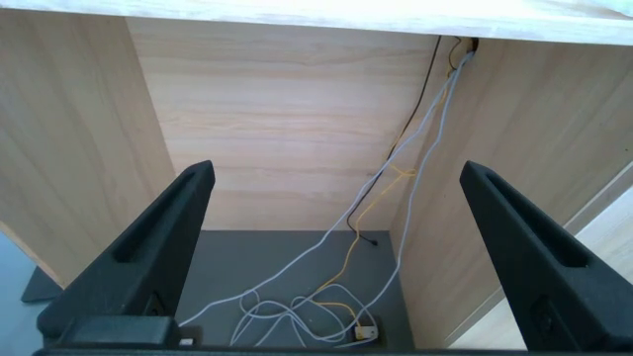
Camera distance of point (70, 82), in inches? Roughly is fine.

21 inches

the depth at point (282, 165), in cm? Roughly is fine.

99 centimetres

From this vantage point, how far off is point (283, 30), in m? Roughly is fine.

0.72 metres

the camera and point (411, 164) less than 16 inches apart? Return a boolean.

false

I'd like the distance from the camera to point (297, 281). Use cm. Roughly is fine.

109 centimetres

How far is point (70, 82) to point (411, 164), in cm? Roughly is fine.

83 centimetres

